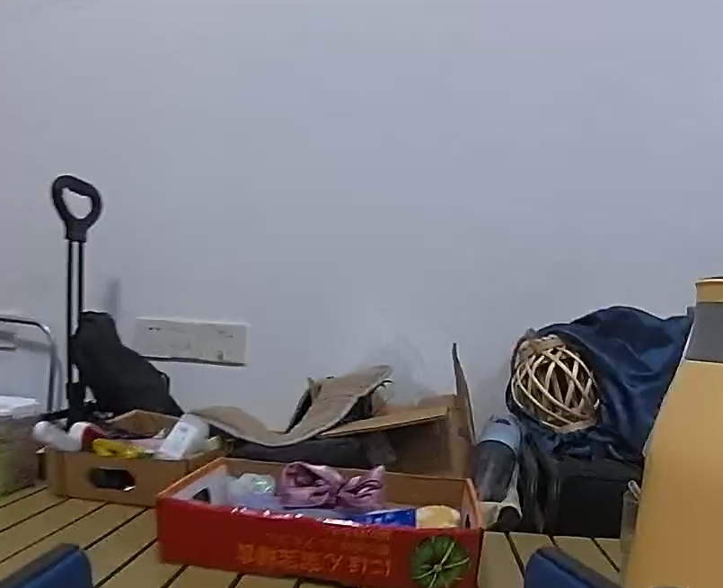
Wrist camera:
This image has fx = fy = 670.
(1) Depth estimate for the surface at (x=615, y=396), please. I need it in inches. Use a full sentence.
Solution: Along the camera's viewing axis, the surface at (x=615, y=396) is 46 in out.
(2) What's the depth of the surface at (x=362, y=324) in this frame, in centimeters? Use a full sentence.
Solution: The camera sees the surface at (x=362, y=324) at a depth of 143 cm.
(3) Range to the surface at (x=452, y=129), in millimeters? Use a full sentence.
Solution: In this image, the depth of the surface at (x=452, y=129) is roughly 1446 mm.
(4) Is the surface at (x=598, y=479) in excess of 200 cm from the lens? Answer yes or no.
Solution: no
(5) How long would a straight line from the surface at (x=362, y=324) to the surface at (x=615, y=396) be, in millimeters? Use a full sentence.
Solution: In the real scene, the surface at (x=362, y=324) and the surface at (x=615, y=396) are separated by 550 mm, point to point.
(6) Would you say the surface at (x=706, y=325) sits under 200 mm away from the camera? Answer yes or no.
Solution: no
